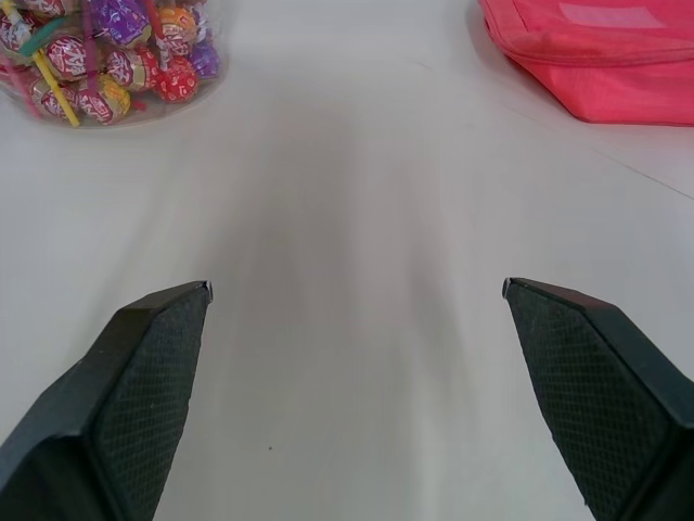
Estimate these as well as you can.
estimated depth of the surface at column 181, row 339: 8.3cm
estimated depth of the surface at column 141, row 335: 6.8cm
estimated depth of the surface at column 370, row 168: 23.3cm
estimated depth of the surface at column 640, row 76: 26.7cm
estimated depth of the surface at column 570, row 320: 7.5cm
